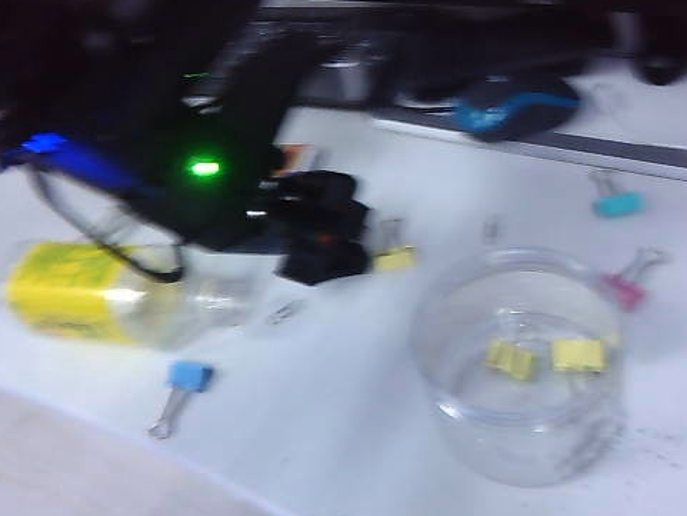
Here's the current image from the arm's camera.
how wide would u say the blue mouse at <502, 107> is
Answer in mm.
42 millimetres

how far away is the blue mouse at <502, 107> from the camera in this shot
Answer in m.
0.456 metres

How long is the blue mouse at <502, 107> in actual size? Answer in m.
0.090 metres

